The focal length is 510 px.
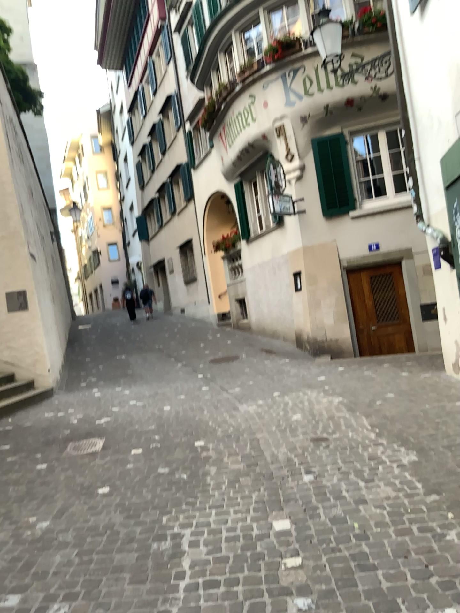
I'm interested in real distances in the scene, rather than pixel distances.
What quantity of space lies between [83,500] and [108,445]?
1.37 meters

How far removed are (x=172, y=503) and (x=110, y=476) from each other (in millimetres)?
854

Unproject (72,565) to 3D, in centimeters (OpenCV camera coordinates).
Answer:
(-82, 139, 267)

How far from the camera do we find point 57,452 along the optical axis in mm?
4836

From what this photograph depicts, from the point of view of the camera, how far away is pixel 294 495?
3.26 metres

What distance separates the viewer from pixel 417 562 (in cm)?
235

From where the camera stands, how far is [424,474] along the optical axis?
10.9ft

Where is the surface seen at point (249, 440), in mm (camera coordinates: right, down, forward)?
(186, 1292, 4688)

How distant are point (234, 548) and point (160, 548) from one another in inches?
16.2

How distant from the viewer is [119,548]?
2807 mm

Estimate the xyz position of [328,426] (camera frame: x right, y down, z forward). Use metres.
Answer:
(0.93, 1.18, 4.77)

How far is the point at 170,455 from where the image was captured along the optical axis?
14.6 feet

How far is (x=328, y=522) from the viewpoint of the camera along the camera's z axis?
9.28ft

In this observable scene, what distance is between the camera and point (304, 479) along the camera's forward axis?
11.6 feet

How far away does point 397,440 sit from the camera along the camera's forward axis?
4047 mm
